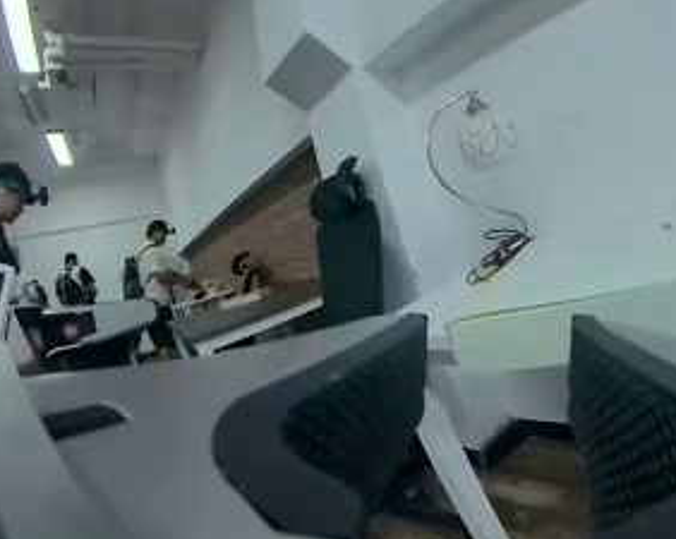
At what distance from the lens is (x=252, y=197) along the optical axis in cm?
289.8

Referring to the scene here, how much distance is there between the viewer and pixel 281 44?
124.5 centimetres

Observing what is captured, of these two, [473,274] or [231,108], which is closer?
[473,274]

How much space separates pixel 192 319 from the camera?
2.017 meters

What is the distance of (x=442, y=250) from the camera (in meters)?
1.238

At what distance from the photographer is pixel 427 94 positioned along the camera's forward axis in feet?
3.722

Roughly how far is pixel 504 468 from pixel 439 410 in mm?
706

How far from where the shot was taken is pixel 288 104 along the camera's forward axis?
1798mm

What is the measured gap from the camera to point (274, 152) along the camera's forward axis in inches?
81.50

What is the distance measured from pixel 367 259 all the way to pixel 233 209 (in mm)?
2393

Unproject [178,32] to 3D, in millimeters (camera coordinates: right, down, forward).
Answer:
(-1738, -2088, 3214)

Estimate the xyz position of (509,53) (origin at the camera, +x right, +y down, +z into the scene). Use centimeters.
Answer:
(45.2, -60.1, 81.8)

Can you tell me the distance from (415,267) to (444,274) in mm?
118

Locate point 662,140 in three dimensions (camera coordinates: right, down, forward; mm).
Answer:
(725, -254, 563)

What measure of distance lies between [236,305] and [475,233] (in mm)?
1389

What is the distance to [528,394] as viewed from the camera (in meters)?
1.189

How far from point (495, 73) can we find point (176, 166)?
478.8cm

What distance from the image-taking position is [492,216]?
1077 millimetres

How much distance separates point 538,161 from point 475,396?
849 millimetres

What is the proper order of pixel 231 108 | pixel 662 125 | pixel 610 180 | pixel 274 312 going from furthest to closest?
pixel 231 108 > pixel 274 312 > pixel 610 180 > pixel 662 125

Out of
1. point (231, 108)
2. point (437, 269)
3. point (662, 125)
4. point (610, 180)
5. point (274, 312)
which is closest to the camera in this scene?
point (662, 125)

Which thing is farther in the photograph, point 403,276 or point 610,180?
point 403,276

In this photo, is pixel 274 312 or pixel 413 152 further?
pixel 274 312
